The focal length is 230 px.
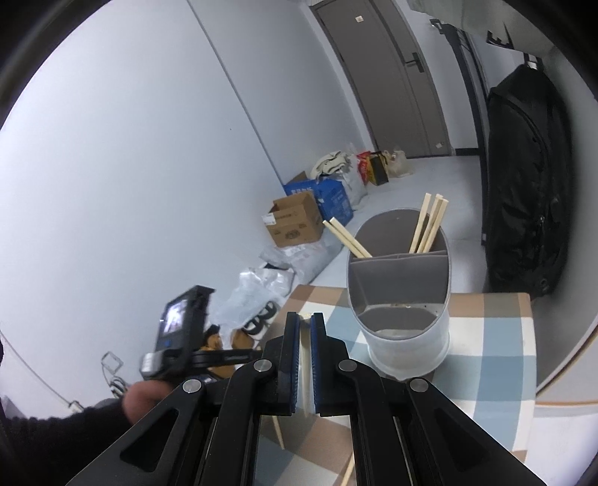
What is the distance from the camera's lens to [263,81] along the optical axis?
3.921 ft

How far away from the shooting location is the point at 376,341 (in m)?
0.217

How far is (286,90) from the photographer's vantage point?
4.458 feet

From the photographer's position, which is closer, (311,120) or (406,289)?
(406,289)

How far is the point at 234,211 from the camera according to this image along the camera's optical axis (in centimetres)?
115.6

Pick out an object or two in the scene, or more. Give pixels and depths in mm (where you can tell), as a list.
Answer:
- small table (493, 337): 222 mm
- black backpack (523, 187)
- chopstick (305, 370)
- holder (404, 318): 210 mm

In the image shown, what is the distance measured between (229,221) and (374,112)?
77.17 inches

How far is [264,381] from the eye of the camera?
0.072 m

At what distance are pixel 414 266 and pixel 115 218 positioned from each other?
1037 millimetres

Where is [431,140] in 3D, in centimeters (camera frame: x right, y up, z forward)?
(128.2, 121.3, 185.7)

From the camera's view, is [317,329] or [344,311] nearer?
[317,329]

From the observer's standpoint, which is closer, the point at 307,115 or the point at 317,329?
the point at 317,329

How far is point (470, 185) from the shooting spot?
1.277 m

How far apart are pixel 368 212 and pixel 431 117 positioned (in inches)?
52.93

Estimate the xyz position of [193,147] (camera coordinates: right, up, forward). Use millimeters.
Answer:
(-551, 547, 933)

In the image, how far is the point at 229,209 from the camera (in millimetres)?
1136

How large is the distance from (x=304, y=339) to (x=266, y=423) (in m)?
0.241

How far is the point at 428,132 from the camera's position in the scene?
182.4 cm
